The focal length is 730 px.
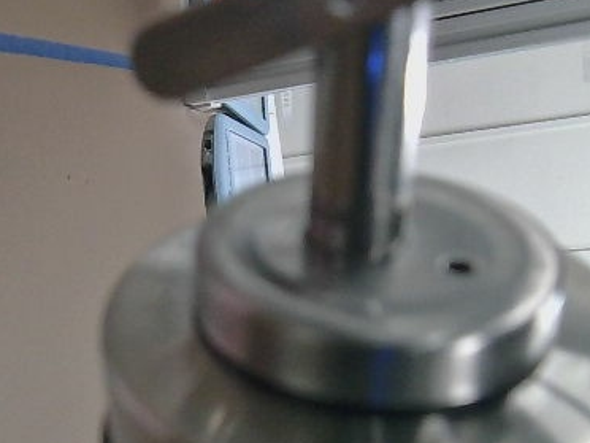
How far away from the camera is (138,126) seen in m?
0.533

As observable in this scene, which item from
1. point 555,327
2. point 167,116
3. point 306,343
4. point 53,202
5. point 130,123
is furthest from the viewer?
point 167,116

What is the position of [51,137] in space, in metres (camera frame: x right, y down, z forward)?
(-0.140, -0.048, 0.418)

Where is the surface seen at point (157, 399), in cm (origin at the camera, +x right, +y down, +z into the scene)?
(-2.7, 3.5, 13.9)

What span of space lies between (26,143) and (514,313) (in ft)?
1.041

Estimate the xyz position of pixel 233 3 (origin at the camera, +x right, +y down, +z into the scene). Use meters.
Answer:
(-0.012, -0.043, 0.149)

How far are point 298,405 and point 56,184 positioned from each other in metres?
0.315

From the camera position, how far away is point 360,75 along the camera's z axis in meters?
0.139

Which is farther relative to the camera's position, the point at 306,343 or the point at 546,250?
the point at 546,250

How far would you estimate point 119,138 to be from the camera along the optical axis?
50.3cm

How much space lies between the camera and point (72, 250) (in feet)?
1.391

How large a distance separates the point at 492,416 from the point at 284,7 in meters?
0.088

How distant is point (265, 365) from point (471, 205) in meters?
0.068

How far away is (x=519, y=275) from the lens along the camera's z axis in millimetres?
156

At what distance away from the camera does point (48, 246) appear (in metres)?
0.401

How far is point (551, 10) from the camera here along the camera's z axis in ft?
1.749

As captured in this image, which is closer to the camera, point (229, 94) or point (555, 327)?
point (555, 327)

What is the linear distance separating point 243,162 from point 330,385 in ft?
2.855

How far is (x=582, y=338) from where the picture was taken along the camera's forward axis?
0.539ft

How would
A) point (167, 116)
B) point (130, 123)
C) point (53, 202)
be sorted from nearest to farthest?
point (53, 202)
point (130, 123)
point (167, 116)

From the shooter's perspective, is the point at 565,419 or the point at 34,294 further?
the point at 34,294

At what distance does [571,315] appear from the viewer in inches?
6.67
